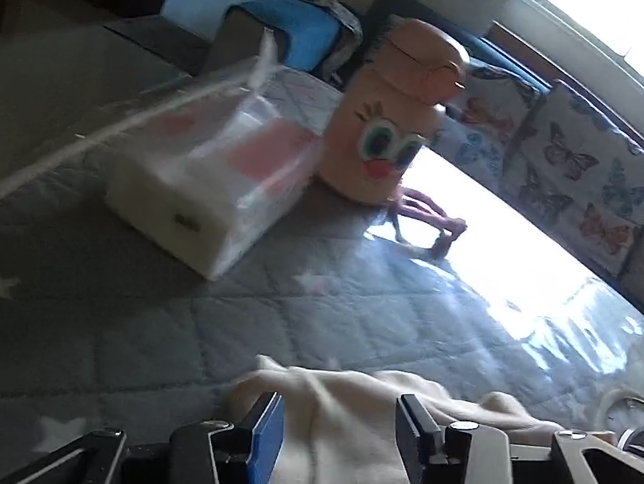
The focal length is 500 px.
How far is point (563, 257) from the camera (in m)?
0.579
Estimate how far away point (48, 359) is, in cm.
19.4
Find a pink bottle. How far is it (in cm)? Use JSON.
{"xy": [390, 110], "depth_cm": 35.6}
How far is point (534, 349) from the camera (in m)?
0.396
